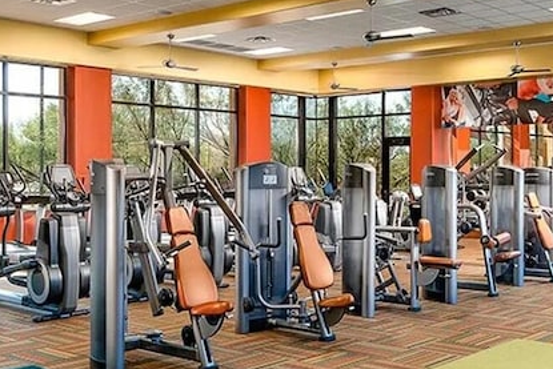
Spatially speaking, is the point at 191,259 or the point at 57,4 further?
the point at 57,4

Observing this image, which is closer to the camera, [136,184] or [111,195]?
[111,195]

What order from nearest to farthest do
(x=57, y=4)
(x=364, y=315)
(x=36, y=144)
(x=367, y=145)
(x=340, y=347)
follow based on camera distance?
(x=340, y=347), (x=364, y=315), (x=57, y=4), (x=36, y=144), (x=367, y=145)

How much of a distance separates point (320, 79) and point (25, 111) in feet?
22.8

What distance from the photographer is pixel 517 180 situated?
29.8ft

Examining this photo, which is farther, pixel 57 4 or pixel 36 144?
pixel 36 144

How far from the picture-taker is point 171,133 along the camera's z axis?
15.1 m

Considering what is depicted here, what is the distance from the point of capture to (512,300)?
8142 millimetres

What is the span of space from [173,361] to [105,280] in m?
0.87

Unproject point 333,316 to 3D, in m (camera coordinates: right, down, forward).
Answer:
(0.46, 1.05, 6.26)

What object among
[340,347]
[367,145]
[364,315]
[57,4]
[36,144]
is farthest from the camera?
[367,145]

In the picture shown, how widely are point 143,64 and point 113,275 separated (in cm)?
970

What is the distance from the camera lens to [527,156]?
1506 centimetres

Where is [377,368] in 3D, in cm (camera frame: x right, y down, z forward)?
(69, 125, 532)

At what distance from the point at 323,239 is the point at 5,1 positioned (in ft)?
17.6

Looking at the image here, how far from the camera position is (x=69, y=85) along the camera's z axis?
1334 centimetres

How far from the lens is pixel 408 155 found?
54.2 ft

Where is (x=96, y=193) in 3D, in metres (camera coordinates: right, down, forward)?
(-1.15, 0.06, 5.10)

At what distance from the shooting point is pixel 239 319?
644cm

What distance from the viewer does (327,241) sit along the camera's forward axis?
9973 mm

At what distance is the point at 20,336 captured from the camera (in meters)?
6.44

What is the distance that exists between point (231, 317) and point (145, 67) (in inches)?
313

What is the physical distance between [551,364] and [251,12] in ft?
21.8
